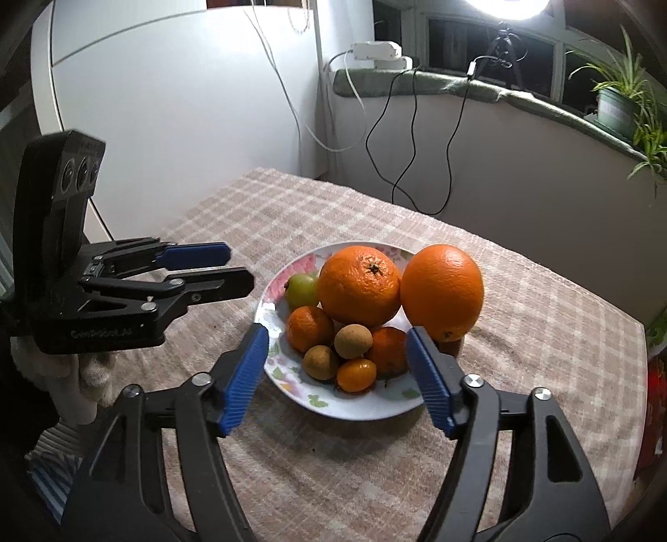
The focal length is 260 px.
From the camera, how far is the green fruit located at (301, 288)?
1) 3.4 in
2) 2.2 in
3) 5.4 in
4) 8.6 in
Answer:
4
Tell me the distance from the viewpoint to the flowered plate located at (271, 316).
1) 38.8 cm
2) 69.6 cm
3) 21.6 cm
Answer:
3
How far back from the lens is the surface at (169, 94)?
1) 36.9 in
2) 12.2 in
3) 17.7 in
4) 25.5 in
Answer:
2
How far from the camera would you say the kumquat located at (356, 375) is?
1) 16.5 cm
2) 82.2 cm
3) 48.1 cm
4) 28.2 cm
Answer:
1
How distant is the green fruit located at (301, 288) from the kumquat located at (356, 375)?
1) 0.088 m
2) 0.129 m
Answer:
1
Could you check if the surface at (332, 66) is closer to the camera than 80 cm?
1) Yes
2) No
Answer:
1
